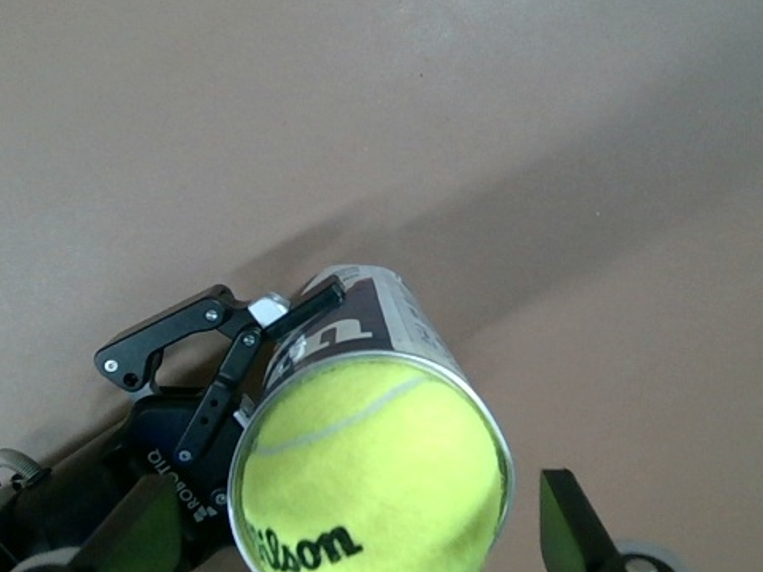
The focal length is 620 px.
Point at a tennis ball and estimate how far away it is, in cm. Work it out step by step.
Pixel: (371, 479)
Edge pixels: (250, 449), (494, 536)
Apparent size = √((494 − 250)² + (536 − 449)²) = 259 px
True size ≈ 6.8 cm
Depth = focal length × true size ÷ apparent size = 620 × 6.8 ÷ 259 = 16.3 cm
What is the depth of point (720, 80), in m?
0.362
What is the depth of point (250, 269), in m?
0.359
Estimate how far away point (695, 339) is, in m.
0.392
